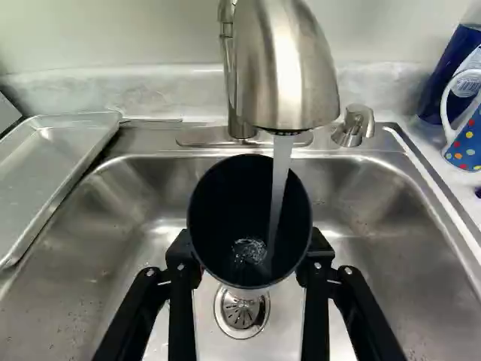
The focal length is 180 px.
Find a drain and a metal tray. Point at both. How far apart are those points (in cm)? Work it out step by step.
Drain: at (241, 319), depth ≈ 35.1 cm
Metal tray: at (47, 152), depth ≈ 33.9 cm
Gap across the image ≈ 50.2 cm
Depth gap = 35.1 - 33.9 = 1.2 cm
Distance = sqrt(gap across the image^2 + depth gap^2) = sqrt(50.2^2 + 1.2^2) = 50.2 cm
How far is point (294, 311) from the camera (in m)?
0.348
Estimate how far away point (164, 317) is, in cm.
34.7
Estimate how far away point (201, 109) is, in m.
0.381
